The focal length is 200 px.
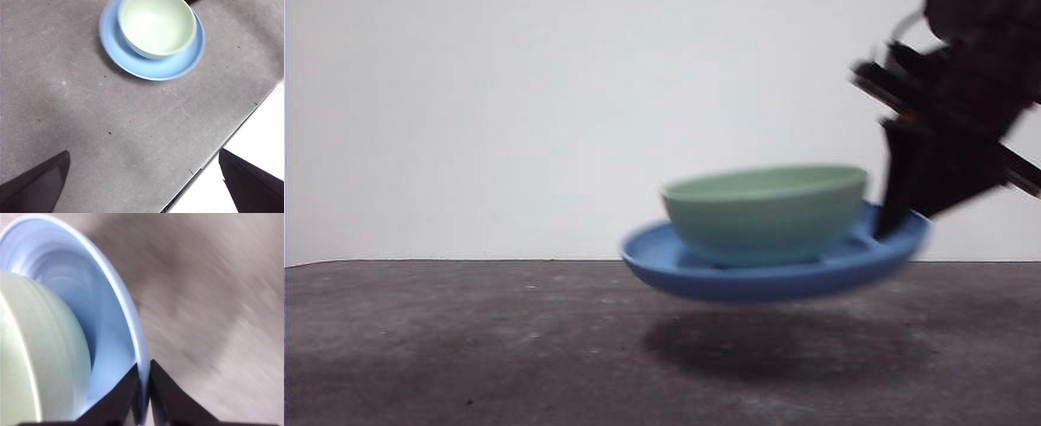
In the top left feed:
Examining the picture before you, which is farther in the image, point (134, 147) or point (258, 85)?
point (258, 85)

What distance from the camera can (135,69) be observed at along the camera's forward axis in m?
0.416

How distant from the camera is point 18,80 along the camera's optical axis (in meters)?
0.381

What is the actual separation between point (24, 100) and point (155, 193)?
11.08 inches

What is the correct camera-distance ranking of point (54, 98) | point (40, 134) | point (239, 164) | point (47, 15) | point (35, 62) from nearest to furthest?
point (239, 164)
point (40, 134)
point (54, 98)
point (35, 62)
point (47, 15)

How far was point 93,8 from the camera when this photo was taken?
0.497 m

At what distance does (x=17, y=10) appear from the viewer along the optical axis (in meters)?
0.456

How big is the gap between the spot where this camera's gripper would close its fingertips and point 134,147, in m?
0.241

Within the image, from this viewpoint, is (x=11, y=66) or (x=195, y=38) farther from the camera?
(x=195, y=38)

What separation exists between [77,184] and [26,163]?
0.285ft

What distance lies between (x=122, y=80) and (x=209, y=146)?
0.215m

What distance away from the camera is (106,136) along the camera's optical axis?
359mm

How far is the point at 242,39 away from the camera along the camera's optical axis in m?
0.531

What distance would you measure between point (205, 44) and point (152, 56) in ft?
0.570

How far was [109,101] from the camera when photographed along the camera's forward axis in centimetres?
39.0

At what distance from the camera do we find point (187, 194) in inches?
13.34

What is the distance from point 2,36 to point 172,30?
36.4 centimetres

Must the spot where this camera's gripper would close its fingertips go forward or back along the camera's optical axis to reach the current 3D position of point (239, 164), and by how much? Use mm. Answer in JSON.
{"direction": "back", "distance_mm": 26}

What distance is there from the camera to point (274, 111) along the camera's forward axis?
0.443 metres

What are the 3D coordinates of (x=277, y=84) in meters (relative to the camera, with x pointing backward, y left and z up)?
(-0.480, -0.314, 0.053)

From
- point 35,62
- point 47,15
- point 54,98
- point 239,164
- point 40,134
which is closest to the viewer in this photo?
point 239,164

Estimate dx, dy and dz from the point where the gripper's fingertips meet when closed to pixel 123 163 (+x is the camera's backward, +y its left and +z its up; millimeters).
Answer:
(-221, 38, -67)

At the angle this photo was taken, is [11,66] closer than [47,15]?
Yes

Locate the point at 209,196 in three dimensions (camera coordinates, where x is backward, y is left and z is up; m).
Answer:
(-0.344, -0.108, -0.152)

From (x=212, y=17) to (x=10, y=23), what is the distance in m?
0.494

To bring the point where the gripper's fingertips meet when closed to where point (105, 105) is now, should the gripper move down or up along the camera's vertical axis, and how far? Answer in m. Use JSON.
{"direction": "up", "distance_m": 0.033}

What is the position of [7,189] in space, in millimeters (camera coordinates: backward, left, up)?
(-79, 54, -33)
